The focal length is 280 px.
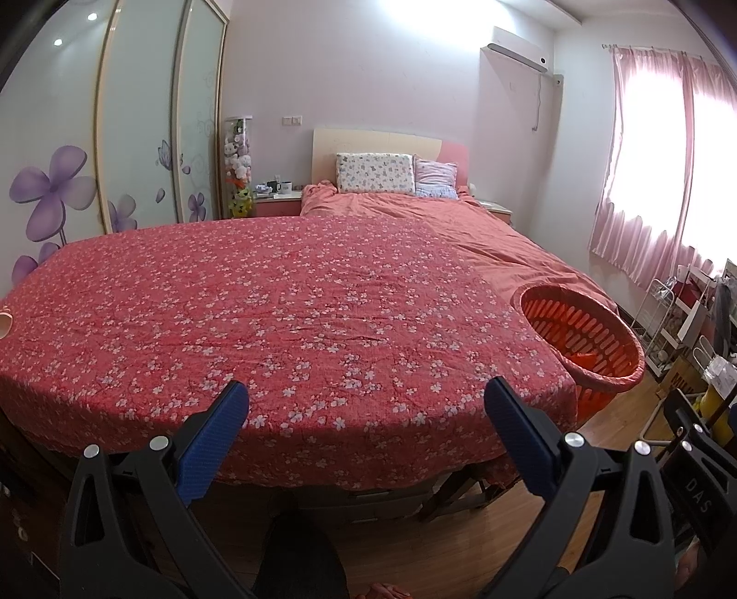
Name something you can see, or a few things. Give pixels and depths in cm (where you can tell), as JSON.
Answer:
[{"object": "wardrobe", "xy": [138, 138]}, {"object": "red flowered cloth", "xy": [277, 314], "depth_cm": 33.6}]

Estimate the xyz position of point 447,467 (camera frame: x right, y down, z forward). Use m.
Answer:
(0.088, 0.184, 0.266)

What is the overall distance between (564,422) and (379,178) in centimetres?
234.4

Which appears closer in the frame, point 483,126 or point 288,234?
point 288,234

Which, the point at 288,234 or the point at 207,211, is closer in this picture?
the point at 288,234

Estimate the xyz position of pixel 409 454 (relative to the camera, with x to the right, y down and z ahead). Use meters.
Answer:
(0.039, 0.143, 0.238)

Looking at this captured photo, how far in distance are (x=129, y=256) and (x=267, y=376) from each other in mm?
494

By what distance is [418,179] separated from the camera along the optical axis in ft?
7.853

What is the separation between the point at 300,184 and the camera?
2.470 m

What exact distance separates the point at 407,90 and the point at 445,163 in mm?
830

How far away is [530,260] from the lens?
131.6cm

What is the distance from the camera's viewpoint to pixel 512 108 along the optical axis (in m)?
2.294

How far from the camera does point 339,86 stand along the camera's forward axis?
2.032 meters

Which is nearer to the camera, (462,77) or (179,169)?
(179,169)

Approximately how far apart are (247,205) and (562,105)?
3.622 m

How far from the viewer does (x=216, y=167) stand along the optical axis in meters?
2.124

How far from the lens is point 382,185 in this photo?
2.288 meters

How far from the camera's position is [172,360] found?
0.803 ft
